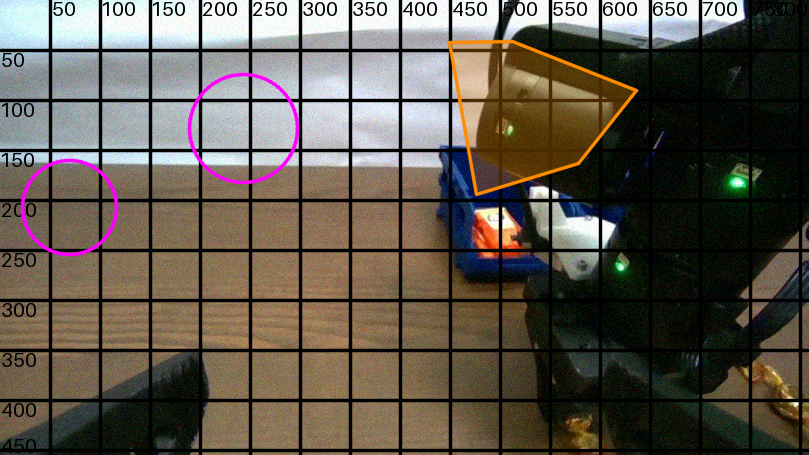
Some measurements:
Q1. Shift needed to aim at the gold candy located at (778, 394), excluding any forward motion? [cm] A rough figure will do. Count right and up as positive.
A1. (27, -16)

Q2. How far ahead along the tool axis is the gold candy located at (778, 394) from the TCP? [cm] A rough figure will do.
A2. 16

